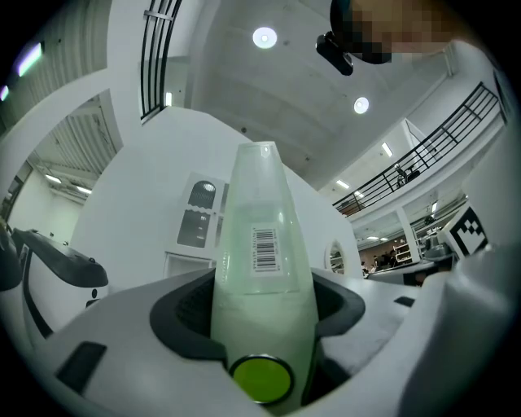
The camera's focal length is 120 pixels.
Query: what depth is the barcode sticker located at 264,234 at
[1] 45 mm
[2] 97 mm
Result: [2]
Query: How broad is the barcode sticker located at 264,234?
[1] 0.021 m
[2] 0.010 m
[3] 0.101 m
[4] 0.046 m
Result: [1]
